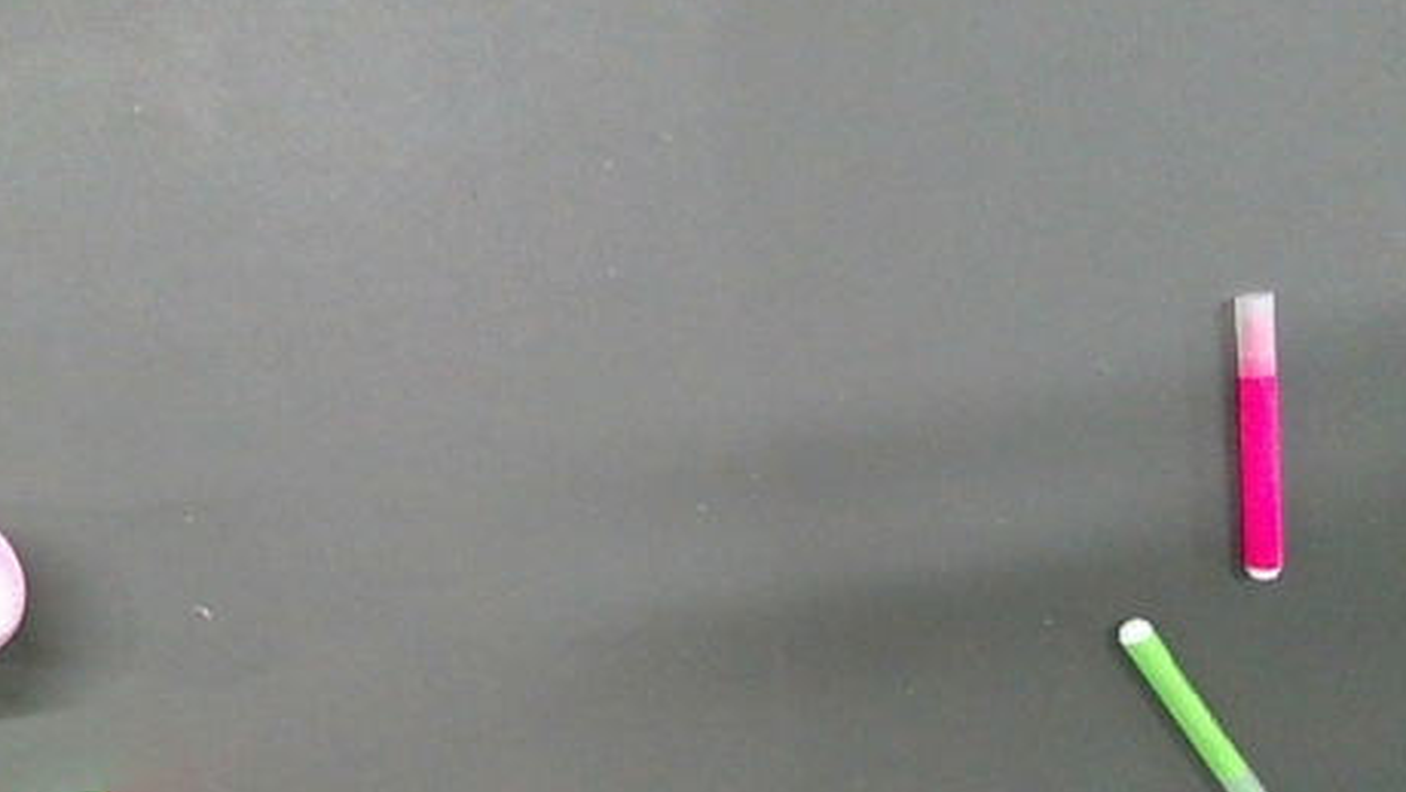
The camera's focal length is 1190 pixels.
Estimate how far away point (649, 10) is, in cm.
48.5
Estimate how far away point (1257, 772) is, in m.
0.586
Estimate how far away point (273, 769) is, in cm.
58.5
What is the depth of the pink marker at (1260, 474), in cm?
54.9
